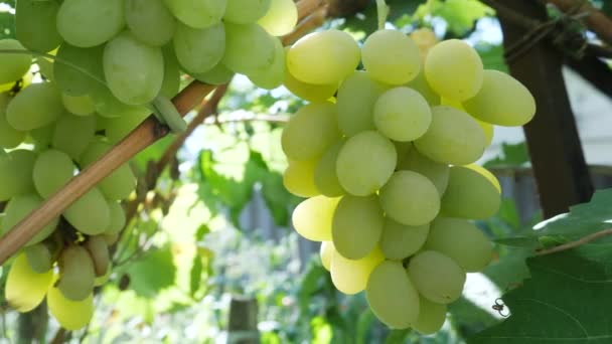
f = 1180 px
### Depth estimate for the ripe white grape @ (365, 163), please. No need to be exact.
It's roughly 20 inches from the lens.

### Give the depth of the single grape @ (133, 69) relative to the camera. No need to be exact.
I'd estimate 18 inches.

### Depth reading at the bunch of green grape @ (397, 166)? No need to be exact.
I'd say 21 inches.

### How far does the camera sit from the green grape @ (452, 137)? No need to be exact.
Its depth is about 20 inches.

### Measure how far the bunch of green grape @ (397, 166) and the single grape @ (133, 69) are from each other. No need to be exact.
Around 5 inches, point to point.

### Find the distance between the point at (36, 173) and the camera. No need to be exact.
The point at (36, 173) sits about 22 inches away.

